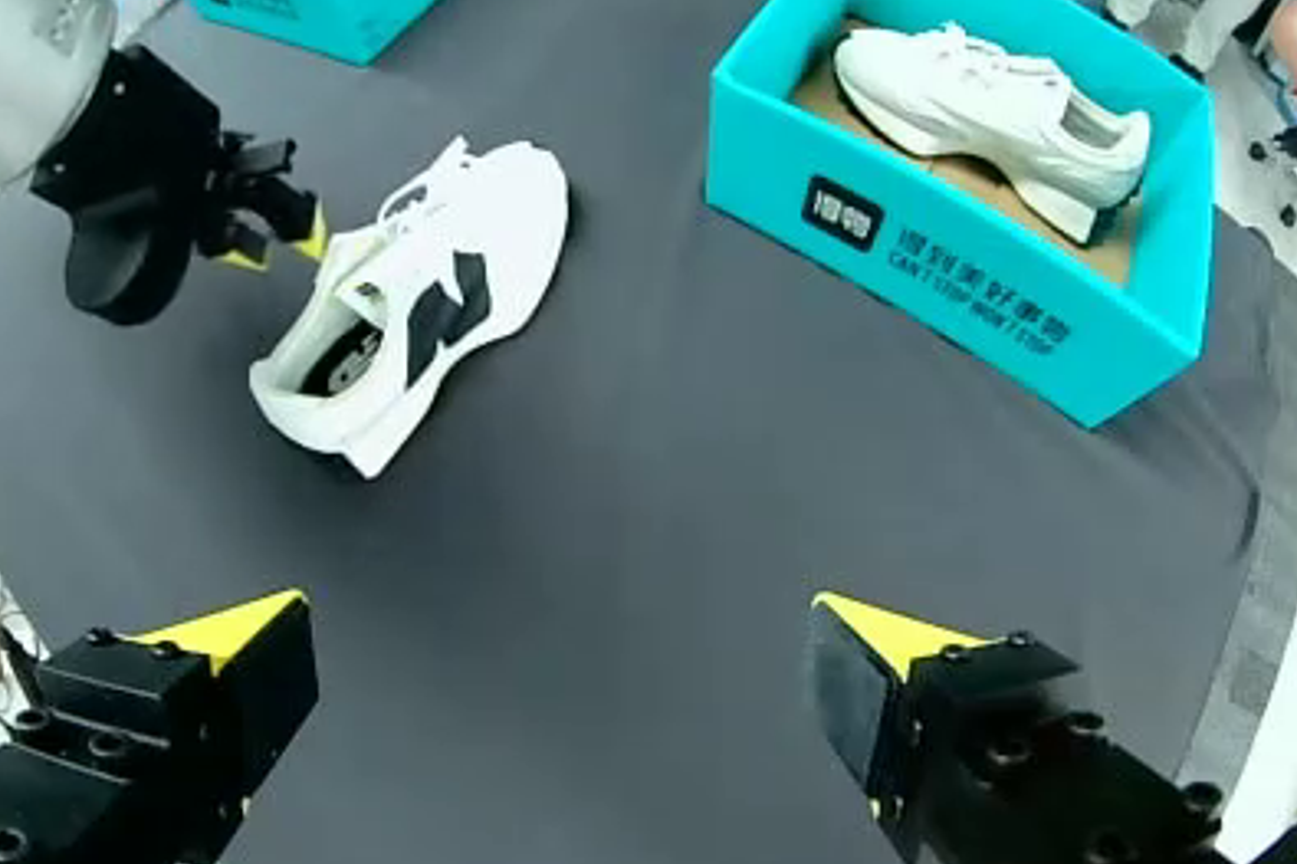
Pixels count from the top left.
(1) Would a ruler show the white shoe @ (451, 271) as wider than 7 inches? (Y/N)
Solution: N
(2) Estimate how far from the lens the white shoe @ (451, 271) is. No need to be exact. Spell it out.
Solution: eighteen inches
